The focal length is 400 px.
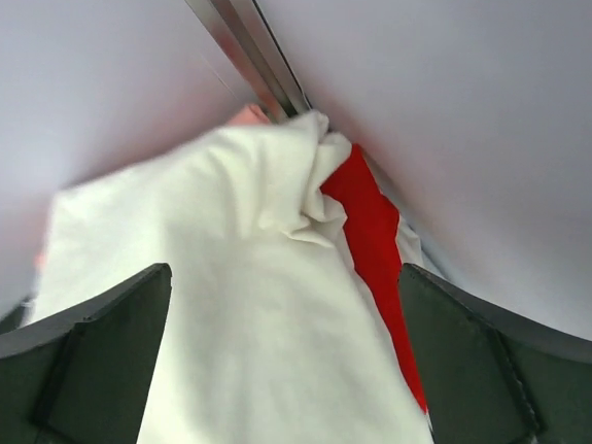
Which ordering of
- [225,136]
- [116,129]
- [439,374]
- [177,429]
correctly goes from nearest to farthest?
[439,374] → [177,429] → [225,136] → [116,129]

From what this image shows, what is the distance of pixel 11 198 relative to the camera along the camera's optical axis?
10.55 inches

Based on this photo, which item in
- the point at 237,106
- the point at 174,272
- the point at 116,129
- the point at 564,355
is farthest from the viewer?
the point at 237,106

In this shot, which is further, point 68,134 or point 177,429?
point 68,134

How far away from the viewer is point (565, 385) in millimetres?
61

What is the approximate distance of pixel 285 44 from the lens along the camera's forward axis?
23.6 cm

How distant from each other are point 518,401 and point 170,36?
24.7cm

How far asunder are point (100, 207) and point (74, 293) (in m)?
0.06

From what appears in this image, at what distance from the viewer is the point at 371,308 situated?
0.20 m

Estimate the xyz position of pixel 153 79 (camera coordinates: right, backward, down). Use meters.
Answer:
(-0.092, -0.258, -0.092)

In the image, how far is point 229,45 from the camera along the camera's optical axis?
25.0 centimetres

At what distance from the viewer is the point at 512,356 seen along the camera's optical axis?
2.98 inches

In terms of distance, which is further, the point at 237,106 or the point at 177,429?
the point at 237,106

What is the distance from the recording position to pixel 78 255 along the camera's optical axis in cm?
25.3

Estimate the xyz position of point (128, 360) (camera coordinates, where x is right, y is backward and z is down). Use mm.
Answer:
(-46, -108, 38)

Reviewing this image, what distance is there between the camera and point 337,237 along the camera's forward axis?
222 mm

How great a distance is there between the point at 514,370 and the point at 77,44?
0.778 ft

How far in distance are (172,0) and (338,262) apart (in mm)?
169

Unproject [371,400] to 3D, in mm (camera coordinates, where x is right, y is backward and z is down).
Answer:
(36, -192, 85)

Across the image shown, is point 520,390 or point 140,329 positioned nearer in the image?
point 520,390

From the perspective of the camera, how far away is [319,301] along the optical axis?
209 millimetres

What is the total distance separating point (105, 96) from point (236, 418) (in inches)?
7.92

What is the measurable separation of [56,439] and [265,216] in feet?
0.53
